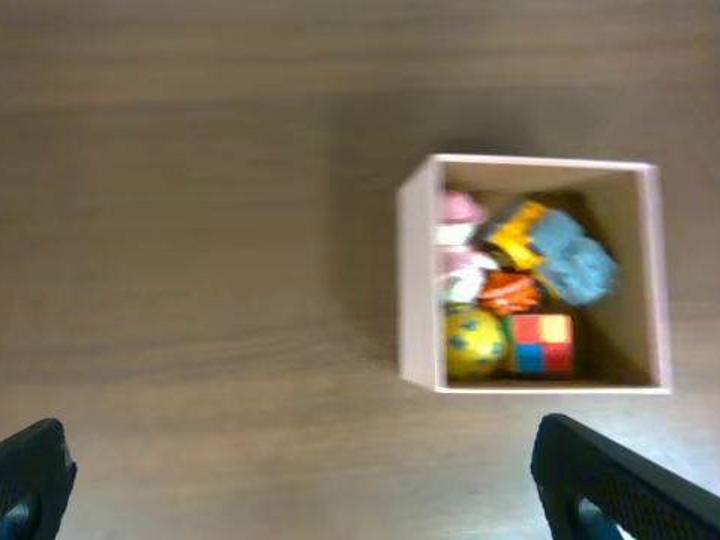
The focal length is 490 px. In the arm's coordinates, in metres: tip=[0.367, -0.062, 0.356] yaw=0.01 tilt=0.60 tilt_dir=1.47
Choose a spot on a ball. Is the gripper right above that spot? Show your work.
Ball: at (474, 327)
Spot straight below the gripper: (275, 360)
Error right in the image ~ 0.167 m
Error up in the image ~ 0.031 m
Image right, in the arm's axes = (cos(yaw), sin(yaw)) = (cos(0.01), sin(0.01)) = (1.000, 0.010)
Image up, in the arm's axes = (-sin(yaw), cos(yaw)) = (-0.010, 1.000)
Move = error right * image right + error up * image up = 0.167 * (1.000, 0.010) + 0.031 * (-0.010, 1.000) = (0.167, 0.033) m
New position = tip + move = (0.367, -0.062) + (0.167, 0.033) = (0.534, -0.029) m
Length of the move = sqrt(0.167**2 + 0.033**2) = 0.170 m
Lined up (within 0.02 m)? 0.170 >= 0.02, so no
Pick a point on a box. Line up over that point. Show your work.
Box: at (621, 327)
Spot straight below the gripper: (275, 360)
Error right in the image ~ 0.304 m
Error up in the image ~ 0.033 m
Image right, in the arm's axes = (cos(yaw), sin(yaw)) = (cos(0.01), sin(0.01)) = (1.000, 0.010)
Image up, in the arm's axes = (-sin(yaw), cos(yaw)) = (-0.010, 1.000)
Move = error right * image right + error up * image up = 0.304 * (1.000, 0.010) + 0.033 * (-0.010, 1.000) = (0.304, 0.036) m
New position = tip + move = (0.367, -0.062) + (0.304, 0.036) = (0.671, -0.026) m
Length of the move = sqrt(0.304**2 + 0.036**2) = 0.306 m
Lined up already (within 0.02 m)? 0.306 >= 0.02, so no
